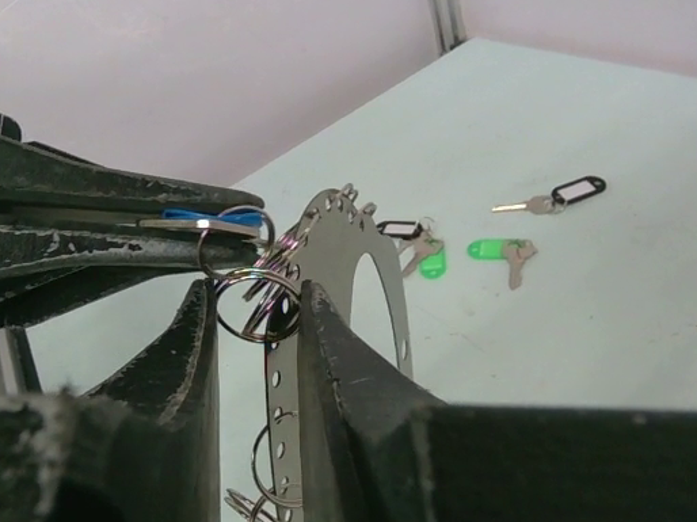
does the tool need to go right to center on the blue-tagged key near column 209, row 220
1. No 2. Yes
1
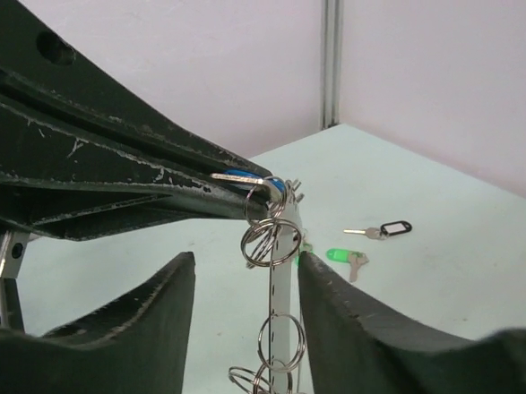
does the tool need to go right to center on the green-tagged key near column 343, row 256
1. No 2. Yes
2
